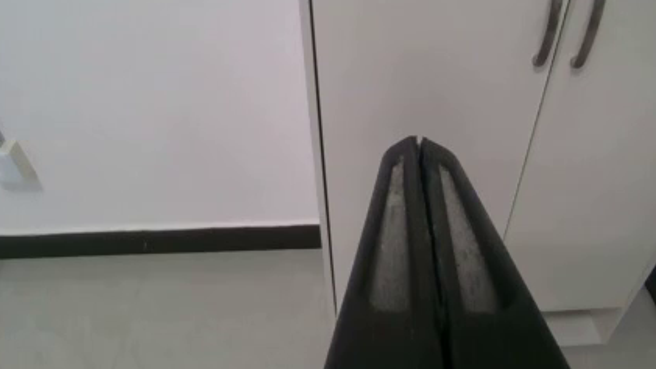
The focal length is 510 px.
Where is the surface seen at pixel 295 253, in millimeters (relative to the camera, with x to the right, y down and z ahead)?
(-75, 161, 1220)

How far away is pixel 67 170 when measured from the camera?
1.06m

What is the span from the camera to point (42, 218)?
1.16 metres

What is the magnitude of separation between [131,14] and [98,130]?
26.0 cm

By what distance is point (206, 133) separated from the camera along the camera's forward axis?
995 millimetres

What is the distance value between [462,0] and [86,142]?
2.604ft

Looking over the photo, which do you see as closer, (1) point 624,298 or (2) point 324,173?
(2) point 324,173

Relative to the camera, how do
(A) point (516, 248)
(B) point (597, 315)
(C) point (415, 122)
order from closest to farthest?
(C) point (415, 122), (A) point (516, 248), (B) point (597, 315)

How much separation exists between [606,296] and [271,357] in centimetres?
65.6

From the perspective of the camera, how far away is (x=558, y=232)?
0.75 metres

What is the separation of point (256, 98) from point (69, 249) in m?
0.62

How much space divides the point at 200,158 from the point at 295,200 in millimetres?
220

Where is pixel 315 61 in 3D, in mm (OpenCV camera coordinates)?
(-12, -126, 521)

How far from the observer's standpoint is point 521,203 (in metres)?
0.70

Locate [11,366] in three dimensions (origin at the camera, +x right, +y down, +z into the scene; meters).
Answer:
(-0.624, 0.362, 1.071)

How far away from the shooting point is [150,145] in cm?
101.7

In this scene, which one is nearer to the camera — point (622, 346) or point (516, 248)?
point (516, 248)

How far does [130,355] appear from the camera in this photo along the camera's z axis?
1.07m

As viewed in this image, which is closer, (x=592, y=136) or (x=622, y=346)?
(x=592, y=136)

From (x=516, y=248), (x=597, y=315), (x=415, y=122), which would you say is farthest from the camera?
(x=597, y=315)

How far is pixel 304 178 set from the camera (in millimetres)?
1076

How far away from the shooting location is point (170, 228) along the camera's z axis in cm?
118.3

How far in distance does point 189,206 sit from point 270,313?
291 mm
